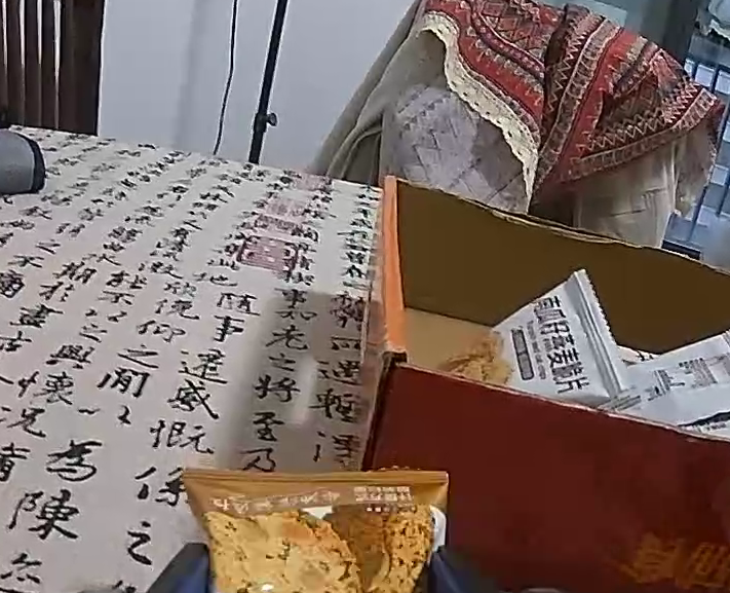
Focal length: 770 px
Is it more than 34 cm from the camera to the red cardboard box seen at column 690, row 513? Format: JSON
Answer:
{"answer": false}
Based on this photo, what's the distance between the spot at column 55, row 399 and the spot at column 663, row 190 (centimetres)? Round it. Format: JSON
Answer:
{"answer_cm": 119}
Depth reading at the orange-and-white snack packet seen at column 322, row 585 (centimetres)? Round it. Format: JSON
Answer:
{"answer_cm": 14}
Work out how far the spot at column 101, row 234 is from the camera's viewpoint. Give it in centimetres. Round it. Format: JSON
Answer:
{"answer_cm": 44}
